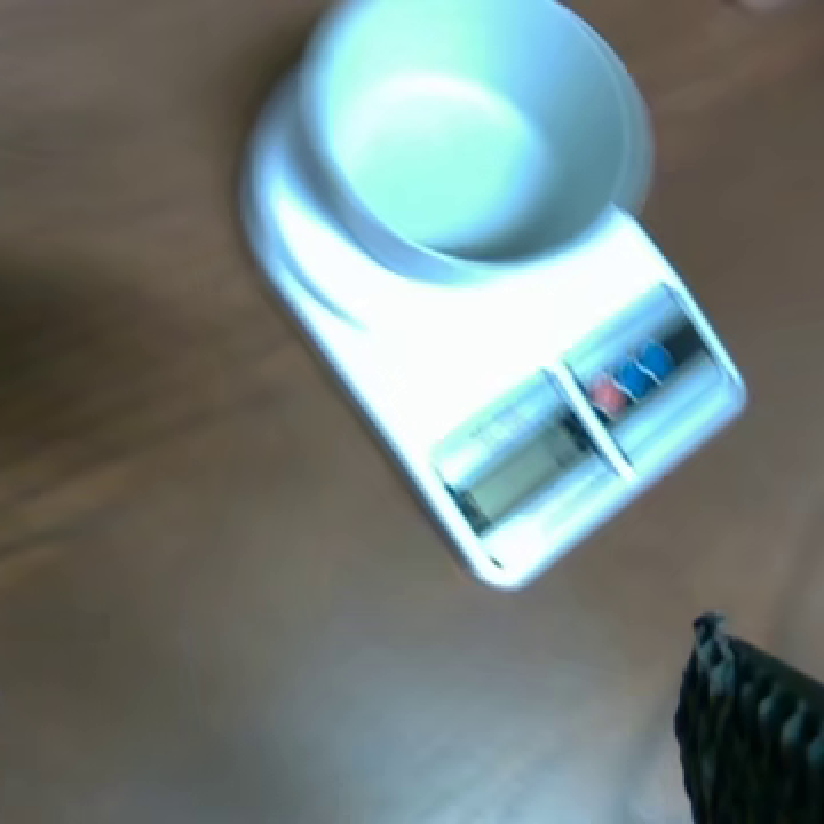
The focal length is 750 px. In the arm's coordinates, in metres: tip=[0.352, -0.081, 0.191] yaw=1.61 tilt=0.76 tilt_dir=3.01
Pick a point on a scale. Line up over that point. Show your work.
Scale: pixel (541, 378)
Going straight down, the gripper lands at: (253, 645)
Error right in the picture ≈ 0.112 m
Error up in the picture ≈ 0.107 m
Picture right, in the arm's axes = (cos(yaw), sin(yaw)) = (cos(1.61), sin(1.61)) = (-0.039, 0.999)
Picture up, in the arm's axes = (-sin(yaw), cos(yaw)) = (-0.999, -0.039)
Move = error right × picture right + error up × picture up = 0.112 × (-0.039, 0.999) + 0.107 × (-0.999, -0.039) = (-0.111, 0.108) m
Goal = tip + move = (0.352, -0.081) + (-0.111, 0.108) = (0.241, 0.027) m
Length of the move = √((-0.111)² + 0.108²) = 0.155 m
Lined up before moving (within 0.02 m)? 0.155 ≥ 0.02, so no
